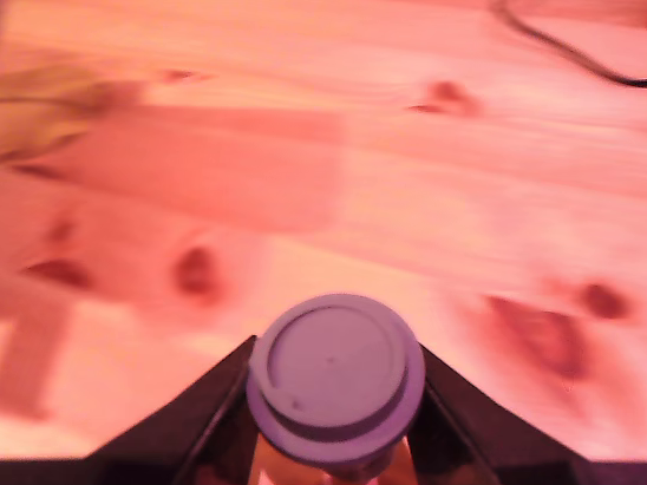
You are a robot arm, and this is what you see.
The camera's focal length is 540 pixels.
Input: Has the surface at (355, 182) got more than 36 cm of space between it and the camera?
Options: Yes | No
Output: No
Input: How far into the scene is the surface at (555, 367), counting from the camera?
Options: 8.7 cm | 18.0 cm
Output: 18.0 cm
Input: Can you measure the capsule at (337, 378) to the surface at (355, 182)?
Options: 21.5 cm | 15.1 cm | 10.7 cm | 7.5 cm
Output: 15.1 cm
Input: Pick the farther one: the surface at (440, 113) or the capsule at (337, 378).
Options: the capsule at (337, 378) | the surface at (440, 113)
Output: the surface at (440, 113)
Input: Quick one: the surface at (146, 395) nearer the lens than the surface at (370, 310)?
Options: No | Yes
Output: No
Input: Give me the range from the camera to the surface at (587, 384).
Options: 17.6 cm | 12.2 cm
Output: 17.6 cm
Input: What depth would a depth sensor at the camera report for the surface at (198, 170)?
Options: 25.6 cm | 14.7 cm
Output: 25.6 cm
